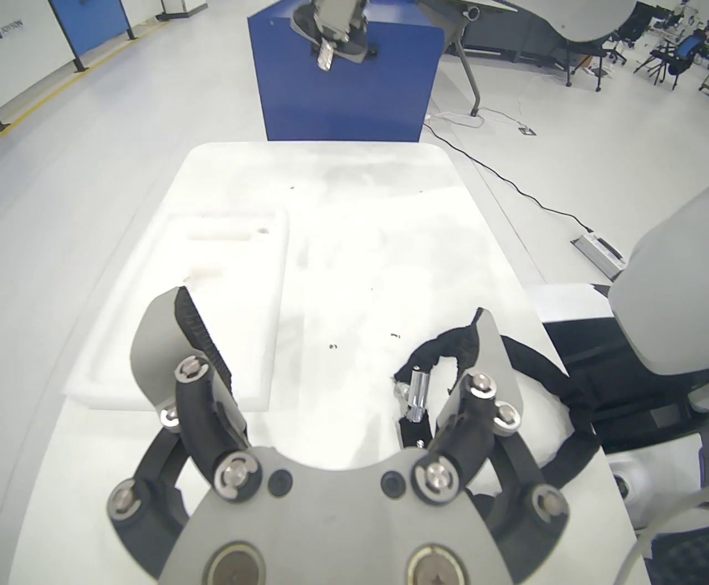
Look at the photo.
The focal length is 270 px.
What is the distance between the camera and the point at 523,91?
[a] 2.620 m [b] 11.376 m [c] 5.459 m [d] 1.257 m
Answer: a
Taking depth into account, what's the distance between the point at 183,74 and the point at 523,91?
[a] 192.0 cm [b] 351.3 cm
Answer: b
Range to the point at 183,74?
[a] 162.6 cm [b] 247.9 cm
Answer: b
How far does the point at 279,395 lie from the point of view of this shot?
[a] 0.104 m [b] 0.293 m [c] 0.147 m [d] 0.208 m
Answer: b
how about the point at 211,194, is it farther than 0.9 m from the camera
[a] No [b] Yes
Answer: a
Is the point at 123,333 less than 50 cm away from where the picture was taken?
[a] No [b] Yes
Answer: b
